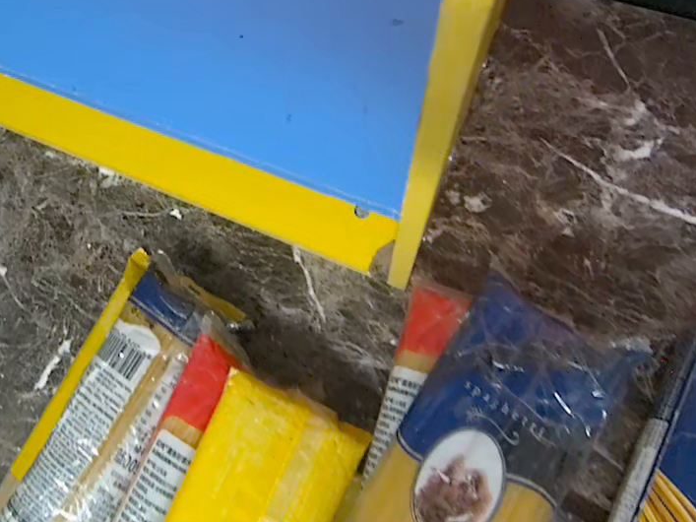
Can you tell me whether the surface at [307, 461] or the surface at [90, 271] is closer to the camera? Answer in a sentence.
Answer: Between the surface at [90, 271] and the surface at [307, 461], the nearer to the camera turns out to be the surface at [307, 461].
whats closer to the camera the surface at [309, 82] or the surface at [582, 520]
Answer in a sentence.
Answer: For the surface at [309, 82] versus the surface at [582, 520], closer to the camera is the surface at [309, 82].
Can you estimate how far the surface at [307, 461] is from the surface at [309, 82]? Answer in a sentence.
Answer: The estimated distance from the surface at [307, 461] to the surface at [309, 82] is 7.7 inches.
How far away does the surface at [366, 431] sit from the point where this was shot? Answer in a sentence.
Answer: The depth at the surface at [366, 431] is 16.6 inches.
